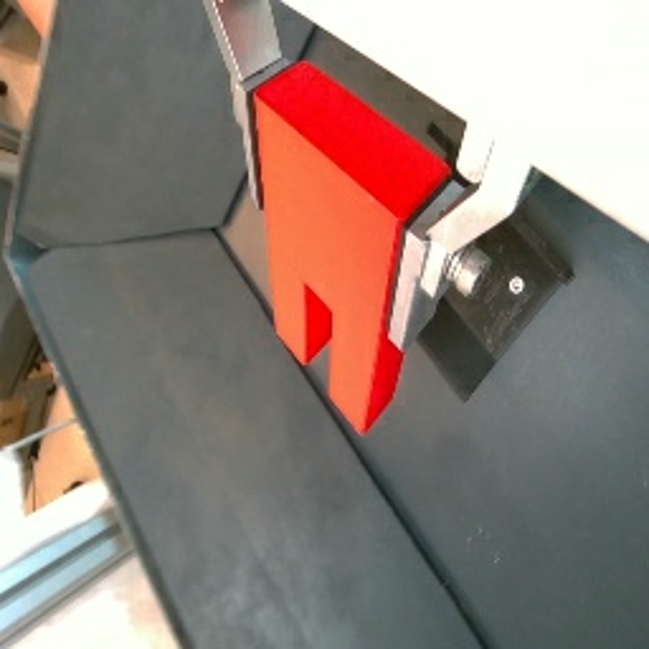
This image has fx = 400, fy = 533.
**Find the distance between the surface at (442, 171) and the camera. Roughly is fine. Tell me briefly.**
The depth is 113 mm.

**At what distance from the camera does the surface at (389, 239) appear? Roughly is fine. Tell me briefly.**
Roughly 112 mm.

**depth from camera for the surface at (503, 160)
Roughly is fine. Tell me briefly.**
Depth: 85 mm.

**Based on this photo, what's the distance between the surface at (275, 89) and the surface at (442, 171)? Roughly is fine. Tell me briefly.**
It's about 58 mm.

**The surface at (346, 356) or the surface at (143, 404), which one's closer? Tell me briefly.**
Going with the surface at (346, 356).

